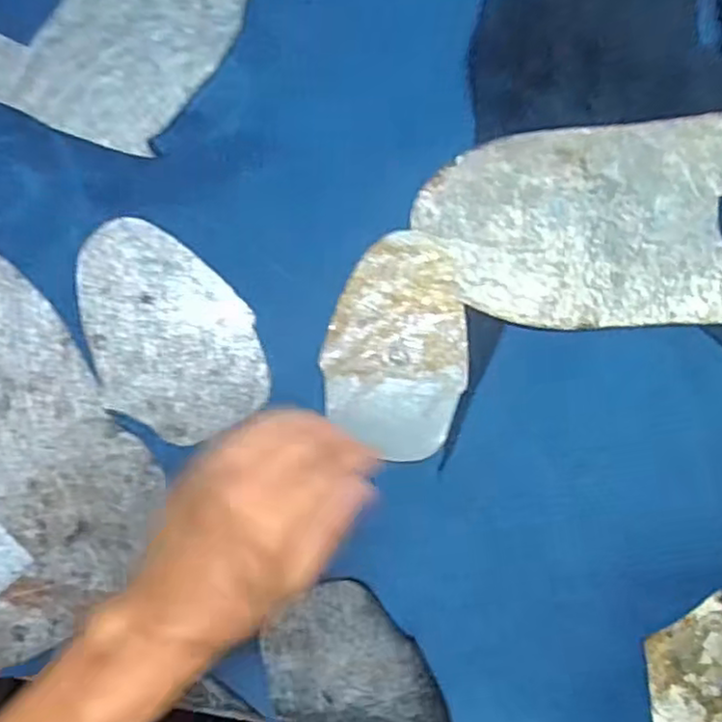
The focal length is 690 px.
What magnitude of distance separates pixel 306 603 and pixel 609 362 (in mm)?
263

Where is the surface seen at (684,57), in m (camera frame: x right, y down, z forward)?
(0.232, -0.217, 0.502)

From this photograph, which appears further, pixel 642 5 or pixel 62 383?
pixel 642 5

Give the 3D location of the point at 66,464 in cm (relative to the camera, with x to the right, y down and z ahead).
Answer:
(-18.5, 6.6, 43.8)

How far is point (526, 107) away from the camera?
0.479m

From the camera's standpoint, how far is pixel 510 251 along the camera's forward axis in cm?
47.1

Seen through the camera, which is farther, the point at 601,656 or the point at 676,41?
the point at 676,41

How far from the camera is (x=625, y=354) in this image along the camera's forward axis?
0.474 meters

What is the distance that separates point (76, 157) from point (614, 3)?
375 millimetres

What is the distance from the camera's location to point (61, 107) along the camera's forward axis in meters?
0.457

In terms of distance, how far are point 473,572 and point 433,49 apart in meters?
0.353

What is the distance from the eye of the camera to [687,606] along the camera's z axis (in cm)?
46.2

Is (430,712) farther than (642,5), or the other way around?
(642,5)

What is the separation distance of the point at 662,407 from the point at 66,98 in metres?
0.444

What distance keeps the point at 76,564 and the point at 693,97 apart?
1.726 feet

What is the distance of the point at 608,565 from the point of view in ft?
1.491

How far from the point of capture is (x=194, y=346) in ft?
1.489

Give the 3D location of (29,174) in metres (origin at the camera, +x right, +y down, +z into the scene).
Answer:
(-0.205, -0.114, 0.445)

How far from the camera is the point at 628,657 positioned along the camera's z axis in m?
0.453

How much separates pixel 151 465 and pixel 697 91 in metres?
0.458

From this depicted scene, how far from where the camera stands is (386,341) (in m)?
0.458
